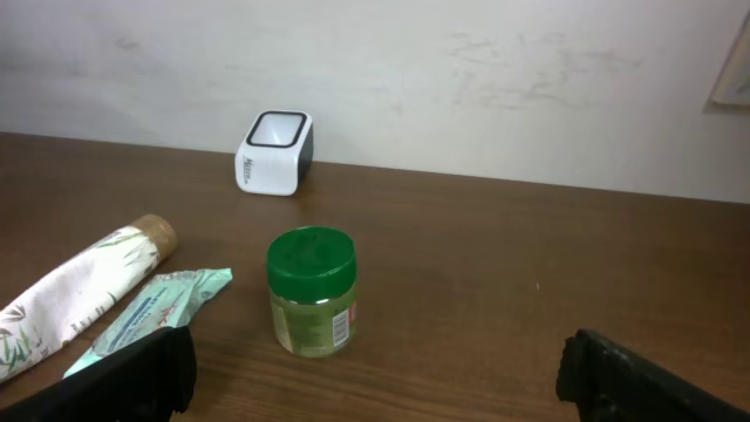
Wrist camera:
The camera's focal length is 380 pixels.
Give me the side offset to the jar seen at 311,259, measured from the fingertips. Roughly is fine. left: 4 cm
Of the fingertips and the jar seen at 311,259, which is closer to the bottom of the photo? the fingertips
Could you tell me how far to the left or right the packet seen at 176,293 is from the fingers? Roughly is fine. left: 16 cm
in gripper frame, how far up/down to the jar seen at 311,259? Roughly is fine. down: 8 cm
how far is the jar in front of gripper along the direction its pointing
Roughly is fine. about 16 cm
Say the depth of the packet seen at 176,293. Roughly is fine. about 30 cm
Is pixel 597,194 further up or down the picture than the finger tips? up
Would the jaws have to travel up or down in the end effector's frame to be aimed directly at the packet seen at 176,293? down
